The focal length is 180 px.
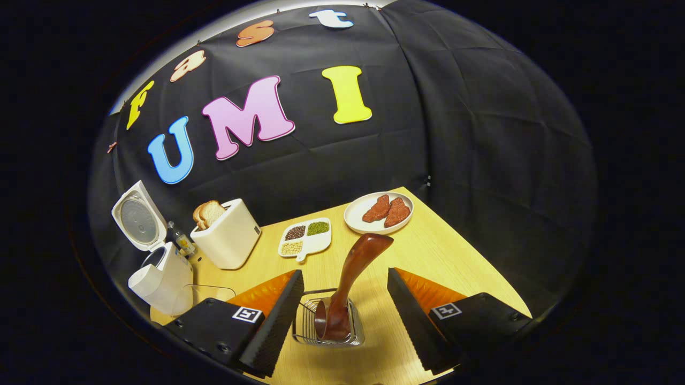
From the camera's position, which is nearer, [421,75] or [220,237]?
[220,237]

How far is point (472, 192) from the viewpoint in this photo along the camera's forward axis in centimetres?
58.4

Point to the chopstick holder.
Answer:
[358, 332]

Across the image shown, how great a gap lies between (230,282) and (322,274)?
29.0cm

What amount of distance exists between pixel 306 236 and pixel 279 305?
40.7 centimetres

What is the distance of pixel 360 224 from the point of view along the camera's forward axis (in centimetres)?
46.9

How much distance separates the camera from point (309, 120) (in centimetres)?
60.2

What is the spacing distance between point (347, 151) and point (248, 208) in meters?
0.516

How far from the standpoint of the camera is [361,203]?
1.856 feet

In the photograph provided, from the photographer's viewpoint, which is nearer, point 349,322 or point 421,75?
point 349,322

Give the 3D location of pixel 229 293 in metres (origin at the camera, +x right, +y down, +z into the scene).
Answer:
(-0.310, 0.296, 0.310)

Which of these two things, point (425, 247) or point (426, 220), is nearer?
point (425, 247)

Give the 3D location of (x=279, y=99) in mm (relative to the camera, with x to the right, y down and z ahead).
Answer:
(-253, -434, 537)

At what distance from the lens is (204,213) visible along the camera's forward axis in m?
0.361

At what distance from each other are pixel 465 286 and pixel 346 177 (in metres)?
0.624

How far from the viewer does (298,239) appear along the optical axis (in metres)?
0.470

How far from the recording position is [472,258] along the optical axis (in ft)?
0.834

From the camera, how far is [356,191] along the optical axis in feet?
2.494
